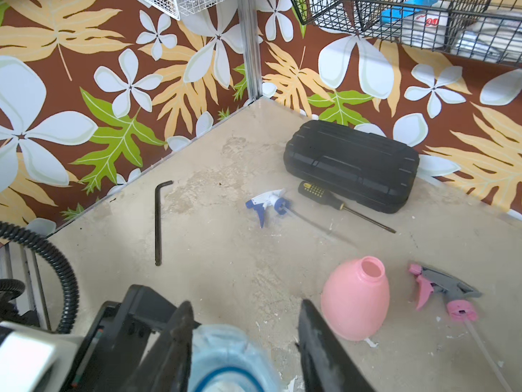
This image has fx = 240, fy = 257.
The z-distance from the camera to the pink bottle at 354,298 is 28.4 centimetres.
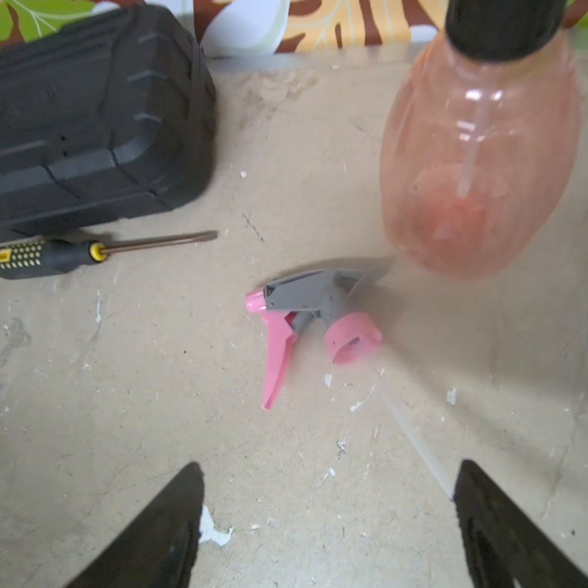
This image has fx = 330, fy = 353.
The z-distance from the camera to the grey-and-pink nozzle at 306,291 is 20.6 centimetres.
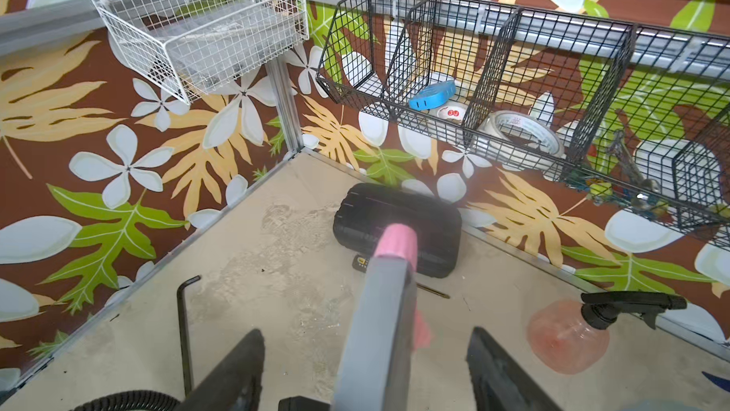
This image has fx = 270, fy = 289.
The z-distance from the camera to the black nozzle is 32.5 centimetres.
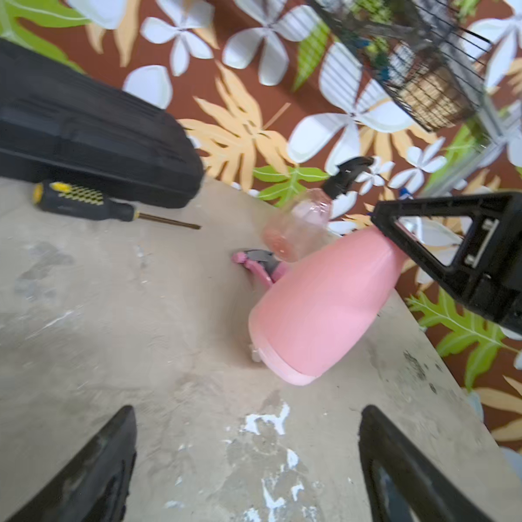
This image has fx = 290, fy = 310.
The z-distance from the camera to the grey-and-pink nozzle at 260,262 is 42.4 centimetres.
